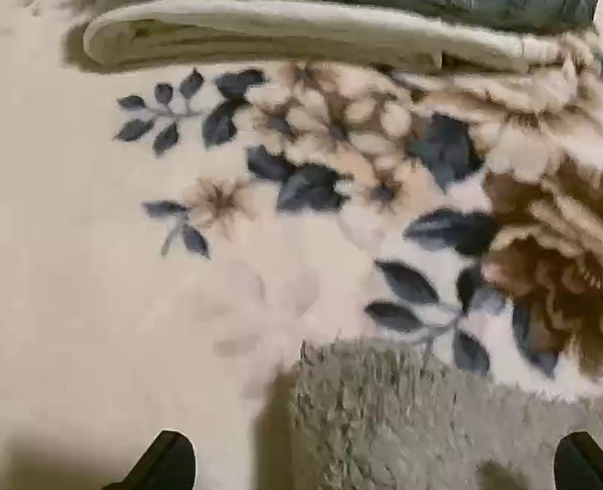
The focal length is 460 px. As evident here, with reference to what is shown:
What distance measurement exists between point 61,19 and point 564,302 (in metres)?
0.37

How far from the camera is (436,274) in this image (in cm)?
20.2

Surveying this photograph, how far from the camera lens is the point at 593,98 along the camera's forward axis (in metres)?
0.26

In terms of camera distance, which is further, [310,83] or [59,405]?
[310,83]

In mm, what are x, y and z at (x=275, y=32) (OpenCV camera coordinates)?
(-18, -121, 235)

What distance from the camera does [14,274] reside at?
189mm

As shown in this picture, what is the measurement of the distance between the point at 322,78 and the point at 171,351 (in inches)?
6.47

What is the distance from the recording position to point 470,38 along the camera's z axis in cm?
23.8

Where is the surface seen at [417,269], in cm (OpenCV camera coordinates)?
(5.4, 1.1, 20.2)

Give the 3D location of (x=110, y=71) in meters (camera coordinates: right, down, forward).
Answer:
(-0.118, -0.107, 0.243)

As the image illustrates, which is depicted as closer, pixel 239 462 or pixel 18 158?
pixel 239 462

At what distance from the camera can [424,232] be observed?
0.21 metres

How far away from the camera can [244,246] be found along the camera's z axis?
20.2cm

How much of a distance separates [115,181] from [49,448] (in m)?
0.13

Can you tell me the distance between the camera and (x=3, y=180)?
21.0 cm

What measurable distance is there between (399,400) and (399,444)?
0.51 inches

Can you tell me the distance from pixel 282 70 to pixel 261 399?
176 mm

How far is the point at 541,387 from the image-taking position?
18.1 centimetres

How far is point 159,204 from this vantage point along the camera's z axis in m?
0.21

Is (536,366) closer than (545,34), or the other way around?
(536,366)

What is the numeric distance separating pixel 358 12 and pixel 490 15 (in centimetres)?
8.0
